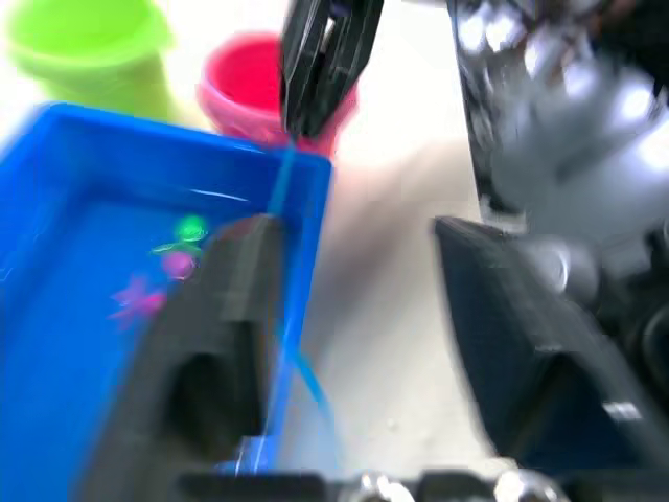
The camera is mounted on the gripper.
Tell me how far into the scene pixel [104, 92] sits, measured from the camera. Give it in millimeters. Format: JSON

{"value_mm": 287}

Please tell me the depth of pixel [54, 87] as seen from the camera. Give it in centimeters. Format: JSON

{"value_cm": 28.9}

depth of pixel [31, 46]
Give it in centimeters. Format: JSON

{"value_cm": 29.4}

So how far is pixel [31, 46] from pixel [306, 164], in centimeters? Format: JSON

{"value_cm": 22.0}

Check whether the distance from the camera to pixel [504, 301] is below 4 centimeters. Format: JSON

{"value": false}

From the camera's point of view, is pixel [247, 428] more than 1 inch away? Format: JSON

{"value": true}

